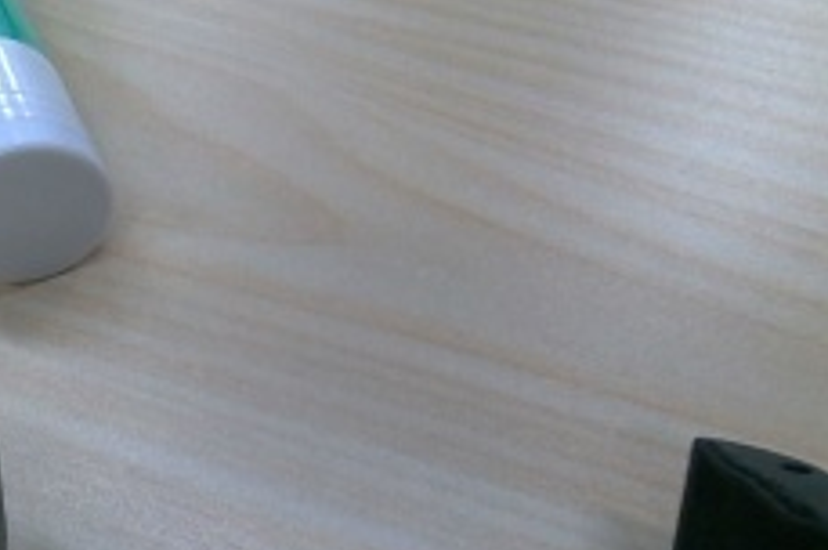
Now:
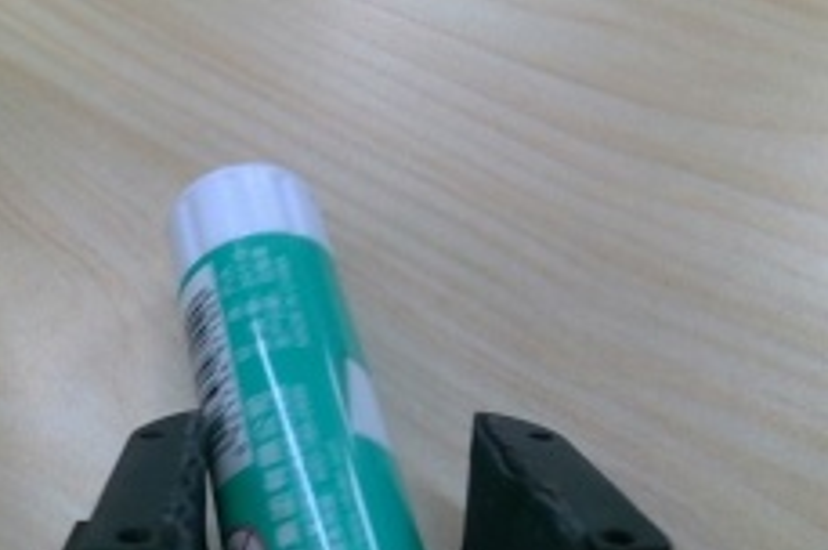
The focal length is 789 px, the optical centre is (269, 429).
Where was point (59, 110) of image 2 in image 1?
out of view
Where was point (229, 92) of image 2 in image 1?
out of view
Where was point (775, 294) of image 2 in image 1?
out of view
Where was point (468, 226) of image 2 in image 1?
out of view
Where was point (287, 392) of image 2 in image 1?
out of view
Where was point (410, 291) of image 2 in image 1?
out of view
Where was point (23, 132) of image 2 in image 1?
out of view
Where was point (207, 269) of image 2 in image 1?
out of view
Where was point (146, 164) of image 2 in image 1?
out of view
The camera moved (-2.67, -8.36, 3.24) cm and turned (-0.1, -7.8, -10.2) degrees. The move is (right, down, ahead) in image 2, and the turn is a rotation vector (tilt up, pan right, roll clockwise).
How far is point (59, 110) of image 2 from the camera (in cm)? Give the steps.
Match in image 1: out of view, so can't triangulate
Depth by eye ≈ 16.6 cm
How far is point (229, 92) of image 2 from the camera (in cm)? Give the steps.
Match in image 1: out of view, so can't triangulate
Depth by eye ≈ 16.7 cm
